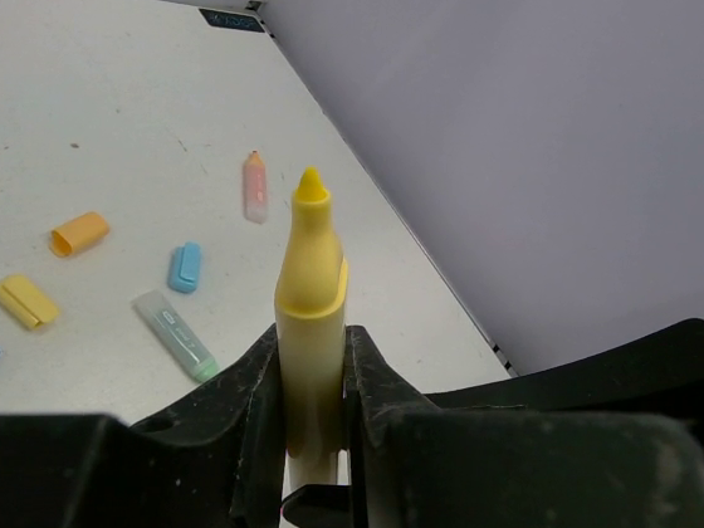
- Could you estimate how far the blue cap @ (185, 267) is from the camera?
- ~0.430 metres.
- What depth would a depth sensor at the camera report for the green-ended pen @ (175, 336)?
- ~0.394 metres.
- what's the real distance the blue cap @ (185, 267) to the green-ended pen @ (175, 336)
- ~0.066 metres.
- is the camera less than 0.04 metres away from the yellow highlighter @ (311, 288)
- No.
